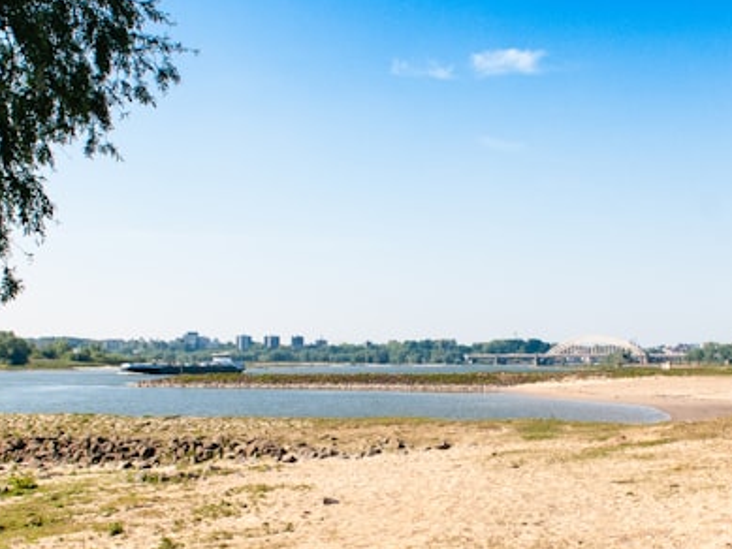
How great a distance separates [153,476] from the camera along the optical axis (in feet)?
84.8

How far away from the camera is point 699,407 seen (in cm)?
5877

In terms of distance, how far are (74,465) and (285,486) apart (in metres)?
12.4

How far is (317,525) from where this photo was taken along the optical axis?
649 inches

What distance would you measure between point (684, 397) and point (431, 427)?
35559 mm

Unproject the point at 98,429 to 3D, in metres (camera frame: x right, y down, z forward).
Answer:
(-13.19, 7.83, 47.45)

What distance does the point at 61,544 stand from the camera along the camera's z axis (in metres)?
16.1

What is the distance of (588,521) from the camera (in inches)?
595

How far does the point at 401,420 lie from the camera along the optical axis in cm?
4742

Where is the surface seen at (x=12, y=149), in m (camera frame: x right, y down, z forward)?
(-3.02, -1.04, 8.44)

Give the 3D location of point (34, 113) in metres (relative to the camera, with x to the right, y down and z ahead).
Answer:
(-2.91, -1.39, 8.71)

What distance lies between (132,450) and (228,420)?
1617 cm

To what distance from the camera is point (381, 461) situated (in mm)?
27954

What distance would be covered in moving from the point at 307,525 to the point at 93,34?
396 inches

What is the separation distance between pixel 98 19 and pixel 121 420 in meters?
45.5

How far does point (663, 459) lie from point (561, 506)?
280 inches

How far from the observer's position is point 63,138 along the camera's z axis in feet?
29.7

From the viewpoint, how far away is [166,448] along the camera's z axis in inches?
1479
